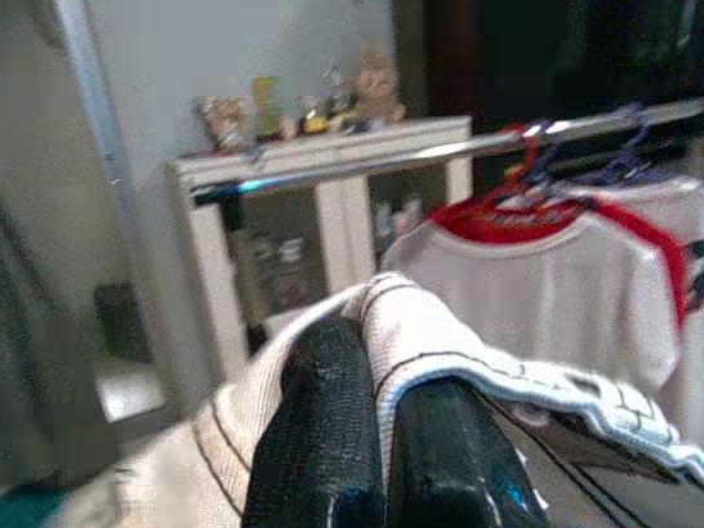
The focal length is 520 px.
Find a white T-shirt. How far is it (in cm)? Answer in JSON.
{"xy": [580, 297], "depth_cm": 66.6}
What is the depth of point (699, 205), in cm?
63.3
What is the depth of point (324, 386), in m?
0.070
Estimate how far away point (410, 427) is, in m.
0.067
